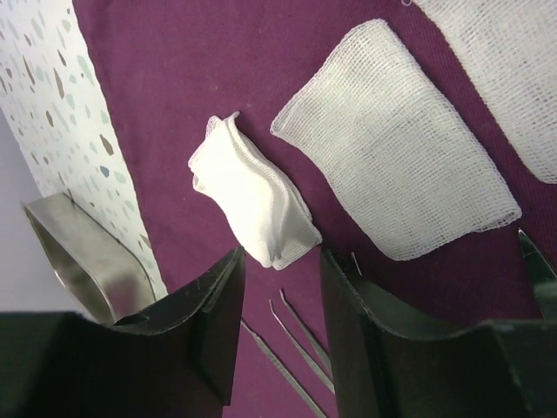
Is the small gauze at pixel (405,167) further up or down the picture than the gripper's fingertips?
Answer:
up
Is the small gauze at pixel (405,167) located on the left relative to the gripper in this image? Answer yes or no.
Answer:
no
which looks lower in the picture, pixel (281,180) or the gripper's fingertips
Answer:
the gripper's fingertips
